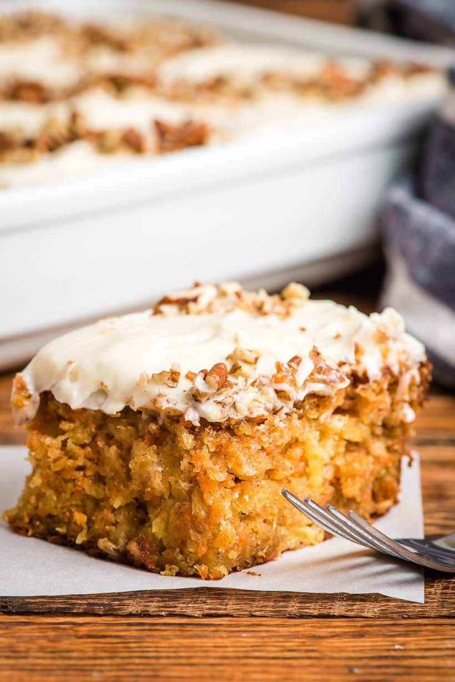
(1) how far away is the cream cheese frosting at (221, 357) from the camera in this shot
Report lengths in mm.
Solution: The cream cheese frosting at (221, 357) sits about 347 mm away.
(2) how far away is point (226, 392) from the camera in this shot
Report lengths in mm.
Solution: Point (226, 392) sits about 335 mm away.
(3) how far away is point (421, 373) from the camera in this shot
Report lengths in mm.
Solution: Point (421, 373) sits about 377 mm away.
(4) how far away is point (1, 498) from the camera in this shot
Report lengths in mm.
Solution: Point (1, 498) sits about 382 mm away.
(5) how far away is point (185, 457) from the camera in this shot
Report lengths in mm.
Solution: Point (185, 457) sits about 337 mm away.
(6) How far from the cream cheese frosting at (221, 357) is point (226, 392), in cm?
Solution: It comes to 1.4 cm.
